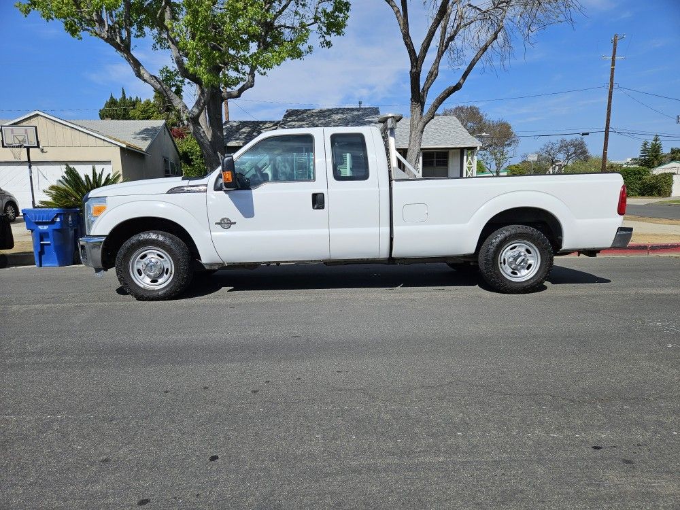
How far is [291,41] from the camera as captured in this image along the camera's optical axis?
1656 centimetres

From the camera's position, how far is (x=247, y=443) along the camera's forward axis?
288 centimetres

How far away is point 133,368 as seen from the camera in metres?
4.07

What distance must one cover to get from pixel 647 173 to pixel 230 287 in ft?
157

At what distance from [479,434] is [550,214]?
13.8ft

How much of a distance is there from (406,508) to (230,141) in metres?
23.1

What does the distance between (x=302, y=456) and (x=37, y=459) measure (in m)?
1.43

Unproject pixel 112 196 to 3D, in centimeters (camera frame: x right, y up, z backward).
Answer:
(-274, 70, -612)

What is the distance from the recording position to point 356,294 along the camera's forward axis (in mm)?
6578

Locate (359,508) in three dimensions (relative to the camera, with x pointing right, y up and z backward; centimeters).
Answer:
(9, -117, -233)

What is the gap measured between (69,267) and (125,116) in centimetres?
4684

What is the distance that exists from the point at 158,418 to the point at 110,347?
66.9 inches

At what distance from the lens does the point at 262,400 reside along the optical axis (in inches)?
135

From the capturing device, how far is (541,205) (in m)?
6.27

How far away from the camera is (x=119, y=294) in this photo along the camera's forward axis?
686cm

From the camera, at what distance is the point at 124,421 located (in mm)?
3145

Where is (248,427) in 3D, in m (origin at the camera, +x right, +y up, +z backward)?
(-0.55, -1.04, -3.06)

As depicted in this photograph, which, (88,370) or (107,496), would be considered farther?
(88,370)

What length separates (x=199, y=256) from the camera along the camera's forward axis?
6.41 meters

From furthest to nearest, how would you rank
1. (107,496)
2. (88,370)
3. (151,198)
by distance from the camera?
(151,198)
(88,370)
(107,496)

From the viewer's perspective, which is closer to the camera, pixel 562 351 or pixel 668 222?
pixel 562 351

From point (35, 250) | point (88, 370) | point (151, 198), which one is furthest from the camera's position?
point (35, 250)
